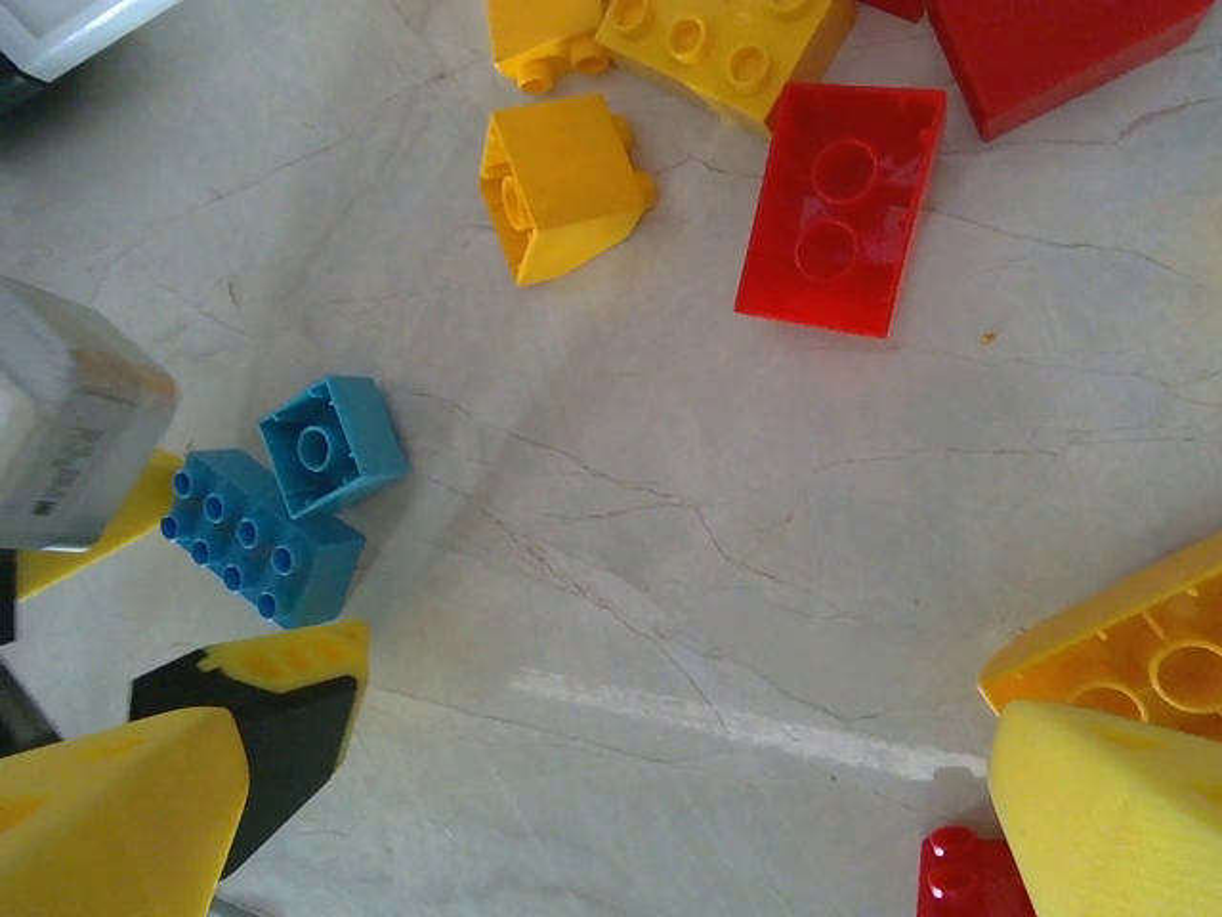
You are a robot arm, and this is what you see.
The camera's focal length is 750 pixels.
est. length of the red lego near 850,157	5 cm
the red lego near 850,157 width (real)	3 cm
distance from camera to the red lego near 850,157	15 cm
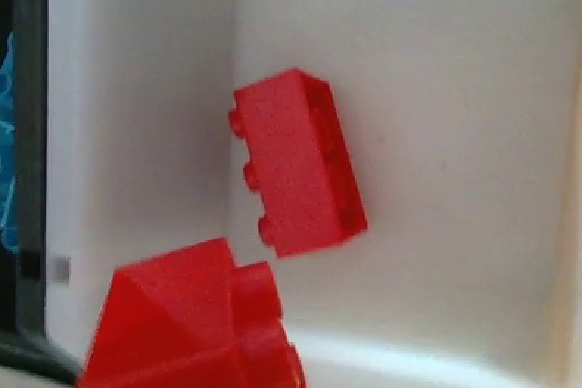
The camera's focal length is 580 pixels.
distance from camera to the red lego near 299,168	15 cm
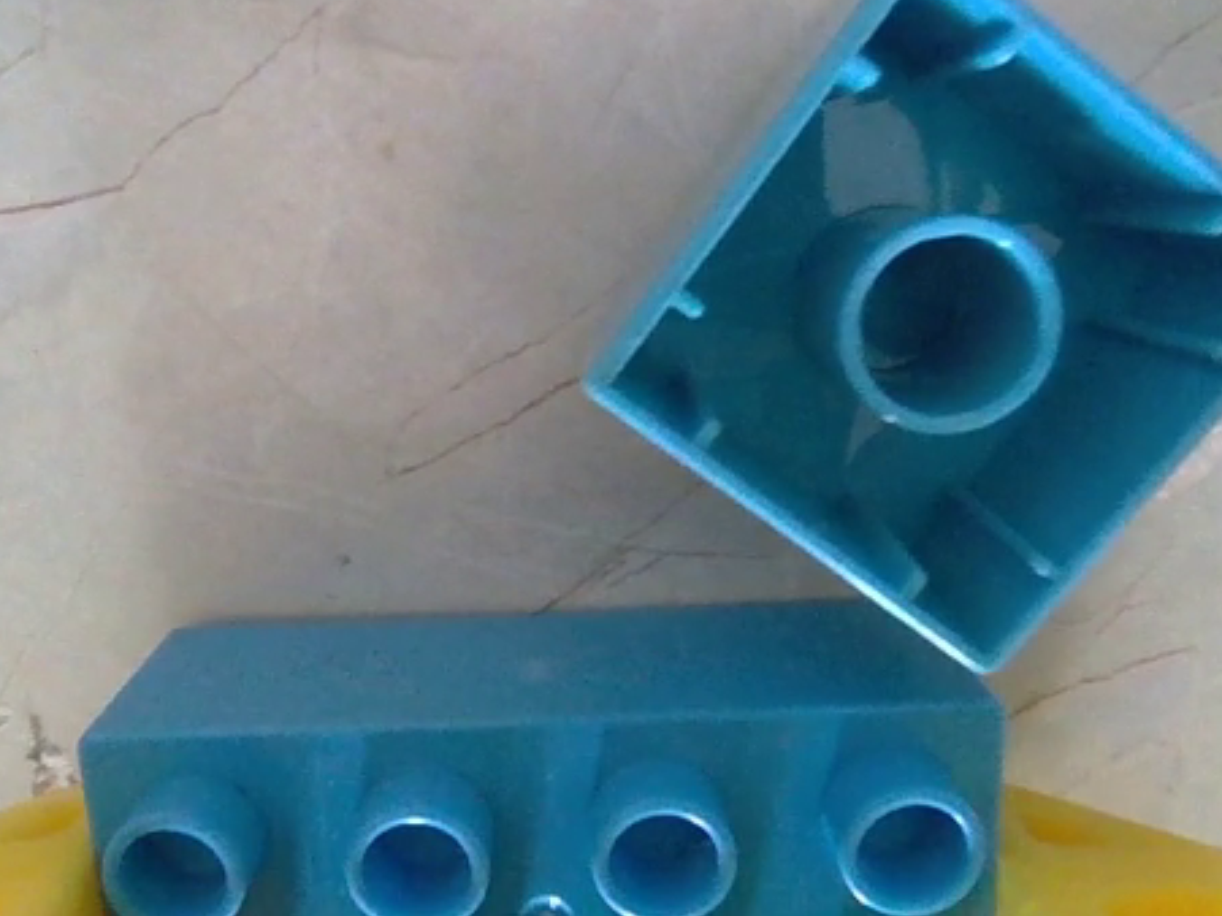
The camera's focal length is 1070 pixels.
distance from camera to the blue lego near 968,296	7 cm
